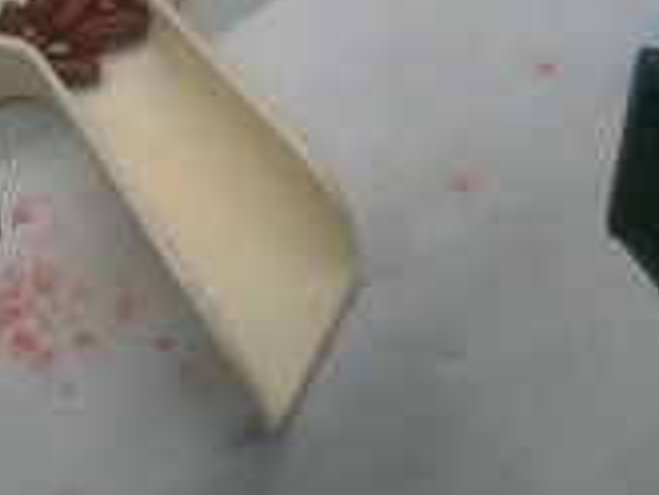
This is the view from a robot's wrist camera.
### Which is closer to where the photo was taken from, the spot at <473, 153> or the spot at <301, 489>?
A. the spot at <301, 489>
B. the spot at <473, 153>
A

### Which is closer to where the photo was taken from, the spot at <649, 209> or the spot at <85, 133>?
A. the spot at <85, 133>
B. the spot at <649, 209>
B

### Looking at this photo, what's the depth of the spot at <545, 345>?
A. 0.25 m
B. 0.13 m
B

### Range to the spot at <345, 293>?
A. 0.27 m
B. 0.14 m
B

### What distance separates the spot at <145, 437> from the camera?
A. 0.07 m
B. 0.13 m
B

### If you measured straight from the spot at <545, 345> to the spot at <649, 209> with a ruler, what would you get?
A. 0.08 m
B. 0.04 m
B

